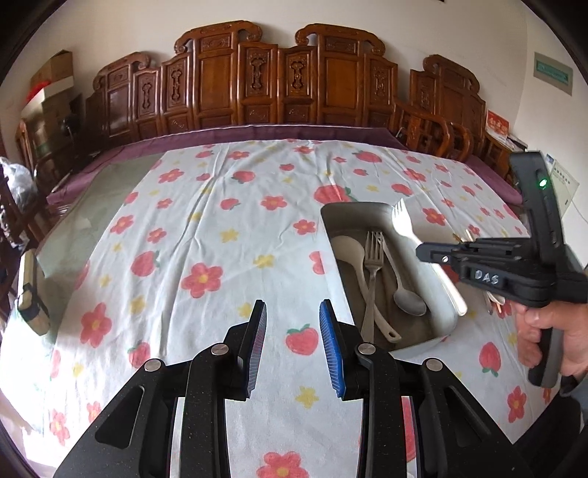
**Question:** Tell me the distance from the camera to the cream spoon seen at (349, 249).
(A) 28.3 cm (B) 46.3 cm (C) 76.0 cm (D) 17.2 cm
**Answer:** A

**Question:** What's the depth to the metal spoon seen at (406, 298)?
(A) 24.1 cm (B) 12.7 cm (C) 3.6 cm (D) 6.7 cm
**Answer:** A

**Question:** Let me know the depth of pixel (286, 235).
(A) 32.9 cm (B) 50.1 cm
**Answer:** A

